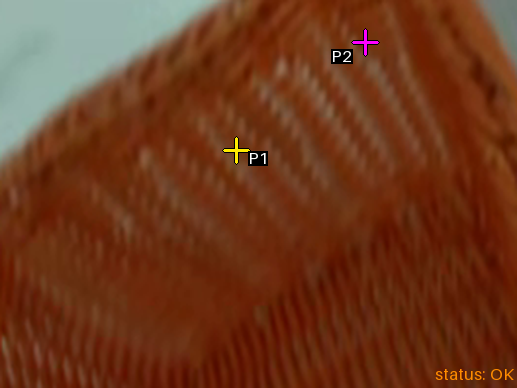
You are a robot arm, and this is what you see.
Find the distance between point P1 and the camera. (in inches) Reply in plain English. Seen from the camera, point P1 lies at a depth of 16.3 in.
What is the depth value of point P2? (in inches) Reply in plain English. Seen from the camera, point P2 lies at a depth of 15.3 in.
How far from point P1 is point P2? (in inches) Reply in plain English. Straight-line distance, point P2 to point P1: 2.4 in.
